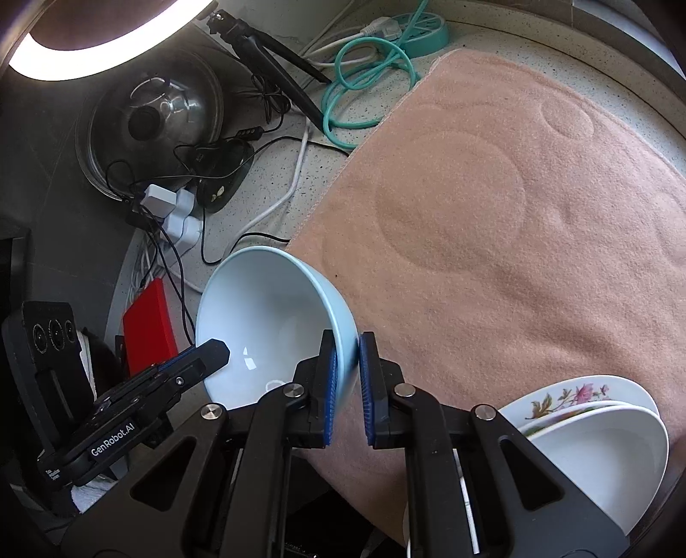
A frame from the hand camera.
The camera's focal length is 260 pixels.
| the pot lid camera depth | 30 centimeters |
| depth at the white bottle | not visible |
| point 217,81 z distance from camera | 35 centimeters |
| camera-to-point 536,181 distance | 15 centimeters |
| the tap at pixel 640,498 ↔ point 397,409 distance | can't see any tap |
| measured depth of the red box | 38 centimeters |
